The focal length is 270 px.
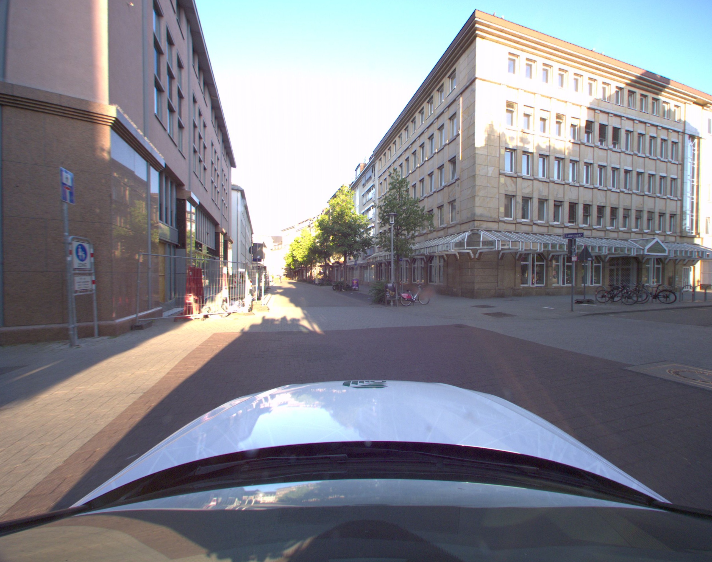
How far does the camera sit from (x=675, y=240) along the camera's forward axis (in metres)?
22.8

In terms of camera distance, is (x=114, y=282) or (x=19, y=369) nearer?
(x=19, y=369)

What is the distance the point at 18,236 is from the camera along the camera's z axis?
5743 millimetres

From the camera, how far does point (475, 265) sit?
16817mm

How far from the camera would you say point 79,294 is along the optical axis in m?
5.72

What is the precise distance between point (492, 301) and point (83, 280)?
1606 centimetres

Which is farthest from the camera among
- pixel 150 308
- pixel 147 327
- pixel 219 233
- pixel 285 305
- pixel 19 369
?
pixel 219 233

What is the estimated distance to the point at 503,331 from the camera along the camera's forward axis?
24.9 ft

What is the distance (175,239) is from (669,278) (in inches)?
1427

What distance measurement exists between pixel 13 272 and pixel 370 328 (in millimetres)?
8222

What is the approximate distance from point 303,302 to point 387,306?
5083 mm

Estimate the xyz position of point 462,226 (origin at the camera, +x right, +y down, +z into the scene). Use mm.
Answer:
(6817, -3498, 17954)

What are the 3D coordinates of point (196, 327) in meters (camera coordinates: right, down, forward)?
(-4.72, 1.35, 7.65)

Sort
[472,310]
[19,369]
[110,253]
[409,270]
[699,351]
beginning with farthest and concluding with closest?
[409,270], [472,310], [110,253], [699,351], [19,369]

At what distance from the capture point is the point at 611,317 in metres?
9.74

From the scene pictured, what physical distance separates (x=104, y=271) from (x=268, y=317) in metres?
4.63

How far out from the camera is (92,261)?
609cm

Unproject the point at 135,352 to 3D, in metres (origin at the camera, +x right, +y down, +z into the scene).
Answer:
(-4.30, 1.38, 5.09)

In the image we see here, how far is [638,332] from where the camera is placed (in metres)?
7.25

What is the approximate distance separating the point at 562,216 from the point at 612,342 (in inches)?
655

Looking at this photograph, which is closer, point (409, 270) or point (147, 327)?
point (147, 327)

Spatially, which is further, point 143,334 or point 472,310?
point 472,310

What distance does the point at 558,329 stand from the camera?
7.87 meters
